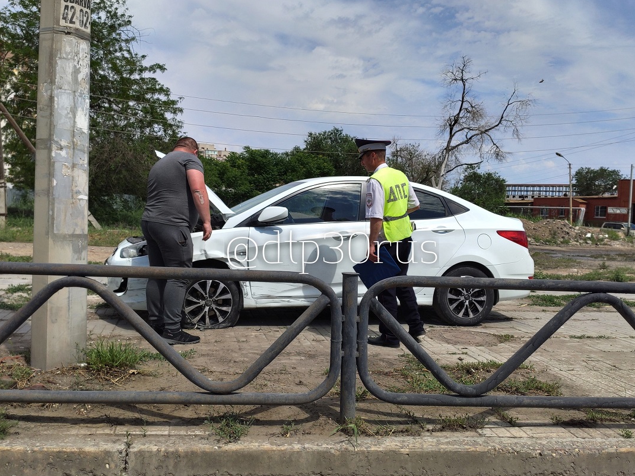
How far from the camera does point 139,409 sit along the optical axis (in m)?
3.41

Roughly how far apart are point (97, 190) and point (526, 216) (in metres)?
31.8

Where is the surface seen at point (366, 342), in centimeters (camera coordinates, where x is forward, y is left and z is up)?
(320, -27, -58)

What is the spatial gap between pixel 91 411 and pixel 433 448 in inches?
77.1

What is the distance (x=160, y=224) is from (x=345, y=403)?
2425 millimetres

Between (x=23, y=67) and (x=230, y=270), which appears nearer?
(x=230, y=270)

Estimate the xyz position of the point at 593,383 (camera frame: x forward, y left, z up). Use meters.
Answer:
(4.19, -2.02, -1.06)

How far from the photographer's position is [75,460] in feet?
9.37

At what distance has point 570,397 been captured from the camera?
3.43m

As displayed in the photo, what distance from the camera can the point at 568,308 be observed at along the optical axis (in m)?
3.34

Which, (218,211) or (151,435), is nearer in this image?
(151,435)

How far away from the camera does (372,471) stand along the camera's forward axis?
9.85 feet

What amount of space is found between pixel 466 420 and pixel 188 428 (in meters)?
1.61

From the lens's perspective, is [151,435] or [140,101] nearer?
[151,435]

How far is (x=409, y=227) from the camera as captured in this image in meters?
5.37

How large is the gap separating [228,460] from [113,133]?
3020 centimetres

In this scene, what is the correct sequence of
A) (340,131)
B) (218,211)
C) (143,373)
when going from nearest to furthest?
1. (143,373)
2. (218,211)
3. (340,131)

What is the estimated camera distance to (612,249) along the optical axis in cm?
2976

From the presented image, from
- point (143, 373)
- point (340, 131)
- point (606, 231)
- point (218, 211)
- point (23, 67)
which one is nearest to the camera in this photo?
point (143, 373)

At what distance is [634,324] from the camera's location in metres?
3.45

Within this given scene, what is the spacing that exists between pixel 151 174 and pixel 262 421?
2.61 m

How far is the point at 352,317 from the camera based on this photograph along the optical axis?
3.18 metres

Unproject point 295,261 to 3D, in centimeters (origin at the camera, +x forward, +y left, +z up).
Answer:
(604, 24, -25)
